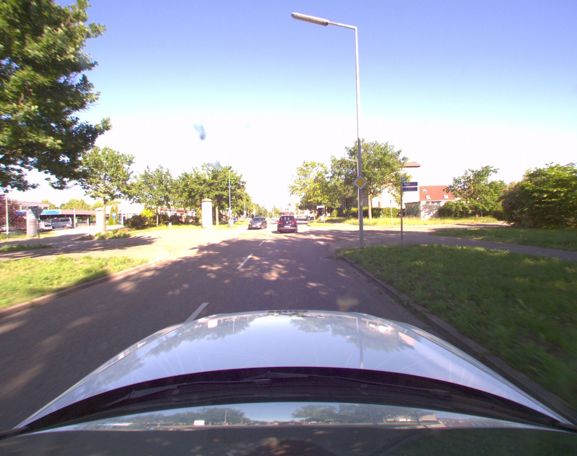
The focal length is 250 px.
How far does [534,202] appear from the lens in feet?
50.4

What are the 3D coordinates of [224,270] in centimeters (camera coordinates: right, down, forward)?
(-190, 123, 739)

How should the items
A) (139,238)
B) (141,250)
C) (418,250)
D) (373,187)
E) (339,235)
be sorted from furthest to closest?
1. (373,187)
2. (139,238)
3. (339,235)
4. (141,250)
5. (418,250)

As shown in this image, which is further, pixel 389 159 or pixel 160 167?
pixel 160 167

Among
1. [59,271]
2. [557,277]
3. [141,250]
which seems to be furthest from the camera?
[141,250]

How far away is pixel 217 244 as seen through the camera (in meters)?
15.5

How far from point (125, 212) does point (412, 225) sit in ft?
208

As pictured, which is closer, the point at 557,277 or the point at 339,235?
the point at 557,277

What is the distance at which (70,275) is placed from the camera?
22.4 ft

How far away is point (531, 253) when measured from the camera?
8.23m

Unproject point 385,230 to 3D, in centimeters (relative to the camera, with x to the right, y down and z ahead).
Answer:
(913, 18, 2354)

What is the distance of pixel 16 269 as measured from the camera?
7.77 meters

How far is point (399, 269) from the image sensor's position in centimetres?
629

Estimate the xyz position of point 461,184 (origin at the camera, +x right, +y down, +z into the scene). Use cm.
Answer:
(2260, -569, 3260)

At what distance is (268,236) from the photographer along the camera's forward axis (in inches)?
779

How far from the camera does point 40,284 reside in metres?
5.93

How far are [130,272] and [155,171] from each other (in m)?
33.4

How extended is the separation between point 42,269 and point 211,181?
1292 inches

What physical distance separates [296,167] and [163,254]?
1303 inches

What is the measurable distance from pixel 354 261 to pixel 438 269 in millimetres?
2477

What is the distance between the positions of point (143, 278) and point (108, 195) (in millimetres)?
24254

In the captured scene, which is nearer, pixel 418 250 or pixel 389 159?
pixel 418 250

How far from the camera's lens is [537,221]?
16086 mm
